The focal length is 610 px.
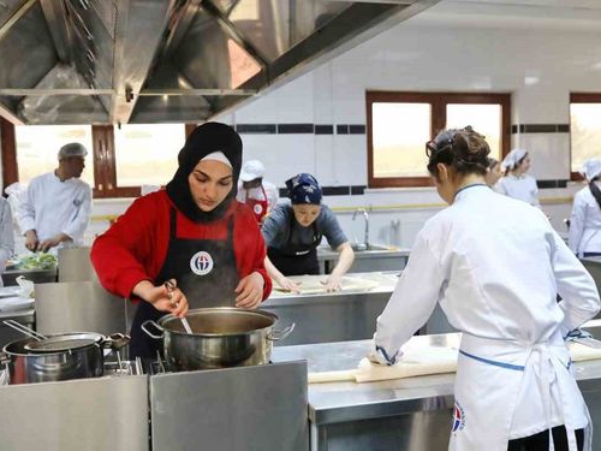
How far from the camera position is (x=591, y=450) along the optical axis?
5.93 ft

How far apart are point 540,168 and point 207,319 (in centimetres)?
612

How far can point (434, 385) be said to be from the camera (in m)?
1.72

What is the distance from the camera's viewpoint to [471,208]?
1.60 meters

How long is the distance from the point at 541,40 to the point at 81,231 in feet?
17.0

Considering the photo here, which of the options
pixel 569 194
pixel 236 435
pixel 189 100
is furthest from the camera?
pixel 569 194

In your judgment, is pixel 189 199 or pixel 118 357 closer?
pixel 118 357

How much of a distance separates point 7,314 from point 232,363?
5.43ft

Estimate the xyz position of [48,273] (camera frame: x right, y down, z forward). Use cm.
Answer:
(-155, 30, 372)

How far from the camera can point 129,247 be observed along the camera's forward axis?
1.86m

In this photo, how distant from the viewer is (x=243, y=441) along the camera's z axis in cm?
134

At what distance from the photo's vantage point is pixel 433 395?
1642mm

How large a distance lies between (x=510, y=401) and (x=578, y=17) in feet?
18.6

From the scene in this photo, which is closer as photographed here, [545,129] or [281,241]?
[281,241]

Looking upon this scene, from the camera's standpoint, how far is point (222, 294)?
201 cm

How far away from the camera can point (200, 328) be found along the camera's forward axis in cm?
161

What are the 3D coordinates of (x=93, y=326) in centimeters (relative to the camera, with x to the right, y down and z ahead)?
(-90, 44, 263)

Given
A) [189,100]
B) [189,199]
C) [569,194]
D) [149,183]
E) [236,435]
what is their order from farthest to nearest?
1. [569,194]
2. [149,183]
3. [189,100]
4. [189,199]
5. [236,435]

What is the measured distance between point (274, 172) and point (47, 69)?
140 inches

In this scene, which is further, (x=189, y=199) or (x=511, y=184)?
(x=511, y=184)

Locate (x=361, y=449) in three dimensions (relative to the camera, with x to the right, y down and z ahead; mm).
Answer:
(159, 586, 1617)

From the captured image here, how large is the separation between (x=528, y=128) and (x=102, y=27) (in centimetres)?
593

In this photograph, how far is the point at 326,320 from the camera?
3178 millimetres
